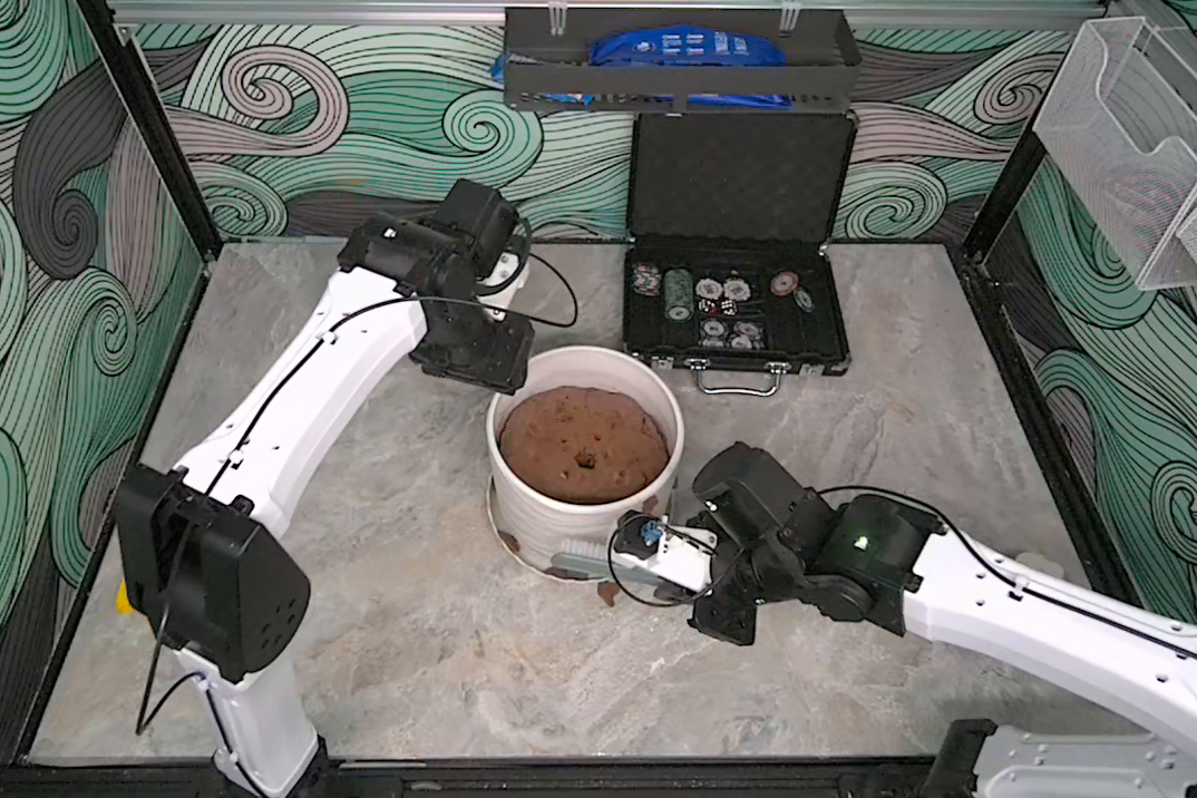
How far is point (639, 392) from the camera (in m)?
0.907
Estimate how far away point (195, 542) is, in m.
0.513
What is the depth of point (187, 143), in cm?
113.6
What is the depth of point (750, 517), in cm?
60.4
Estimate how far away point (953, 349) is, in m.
1.114
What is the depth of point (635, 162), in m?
1.127
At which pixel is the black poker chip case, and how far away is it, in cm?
(733, 216), 116.5 cm
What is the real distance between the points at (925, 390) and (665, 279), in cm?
37.5
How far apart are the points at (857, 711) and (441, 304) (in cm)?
60.6
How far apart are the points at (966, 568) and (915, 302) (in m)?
0.723
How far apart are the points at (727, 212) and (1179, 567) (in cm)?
67.0
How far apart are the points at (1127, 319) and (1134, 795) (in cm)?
62.1
